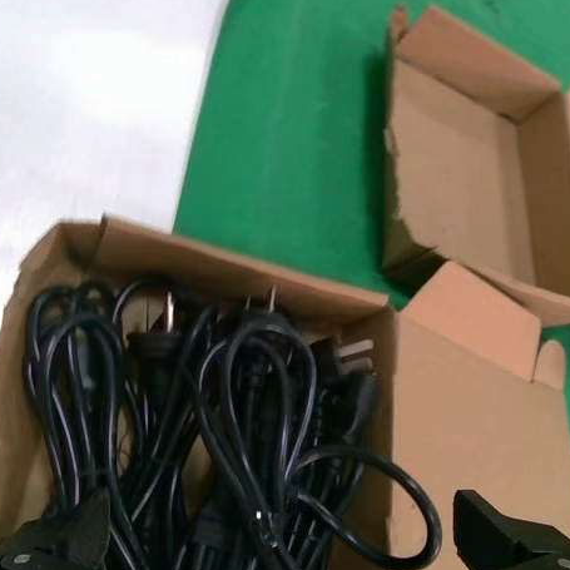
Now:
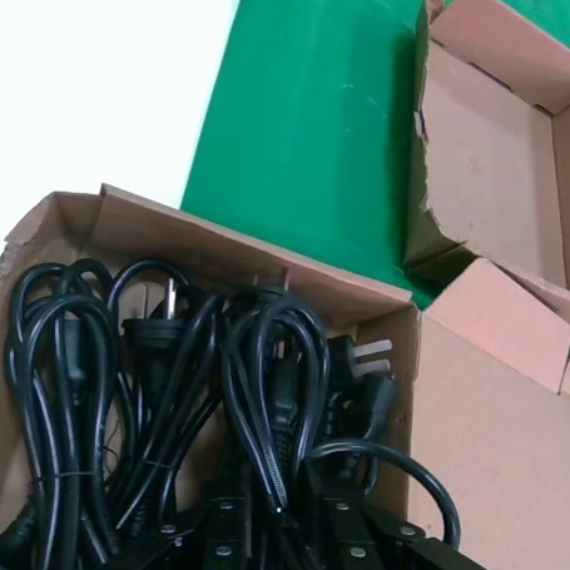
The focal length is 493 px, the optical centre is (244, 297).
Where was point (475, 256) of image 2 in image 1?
[445, 259]
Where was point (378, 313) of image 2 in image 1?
[359, 316]
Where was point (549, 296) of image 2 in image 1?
[516, 292]
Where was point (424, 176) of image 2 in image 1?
[395, 188]
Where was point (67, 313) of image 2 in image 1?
[77, 331]
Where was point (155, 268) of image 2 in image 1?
[154, 285]
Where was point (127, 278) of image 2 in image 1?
[128, 295]
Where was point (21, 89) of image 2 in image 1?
[23, 127]
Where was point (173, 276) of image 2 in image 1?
[170, 291]
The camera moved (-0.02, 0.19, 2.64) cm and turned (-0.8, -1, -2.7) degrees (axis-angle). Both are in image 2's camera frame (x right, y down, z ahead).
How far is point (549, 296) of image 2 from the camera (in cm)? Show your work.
Same point in image 1: (516, 292)
Lens distortion: small
Without the rotation = (516, 292) rotated by (0.8, 1, 2.7) degrees = (527, 298)
Parallax in x = 527 - 549 = -22 px
Pixels from centre = 527 - 244 = 283 px
Depth = (focal length × move right - pixels from centre × move ahead) / parallax = (493 × (-0.02) - 283 × 2.64) / (-22) = (-9.86 - 747.12) / (-22) = -756.98 / (-22) = 34.4 cm
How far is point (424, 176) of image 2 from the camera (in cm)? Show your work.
Same point in image 1: (395, 188)
Lens distortion: small
Without the rotation = (395, 188) rotated by (0.8, 1, 2.7) degrees = (410, 188)
Parallax in x = 410 - 424 = -14 px
Pixels from centre = 410 - 244 = 166 px
Depth = (focal length × move right - pixels from centre × move ahead) / parallax = (493 × (-0.02) - 166 × 2.64) / (-14) = (-9.86 - 438.24) / (-14) = -448.1 / (-14) = 32.0 cm
